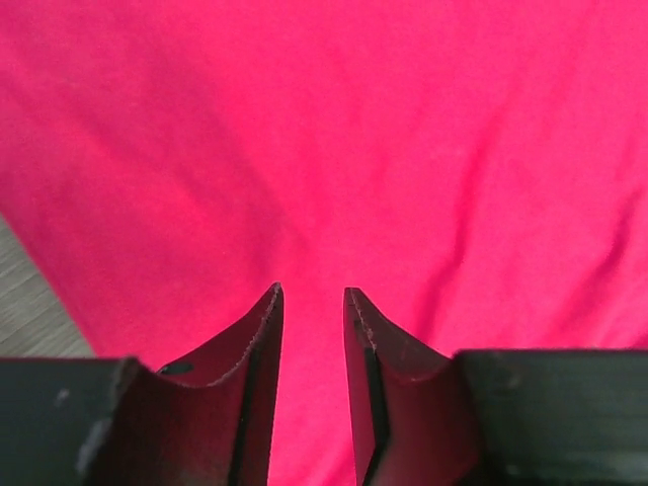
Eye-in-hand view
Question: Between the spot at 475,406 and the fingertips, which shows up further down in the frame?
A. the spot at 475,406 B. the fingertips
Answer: A

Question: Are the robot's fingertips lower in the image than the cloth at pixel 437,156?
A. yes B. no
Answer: A

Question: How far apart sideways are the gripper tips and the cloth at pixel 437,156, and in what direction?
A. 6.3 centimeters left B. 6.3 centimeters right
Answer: B

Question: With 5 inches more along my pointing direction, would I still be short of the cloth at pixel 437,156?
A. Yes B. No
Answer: B

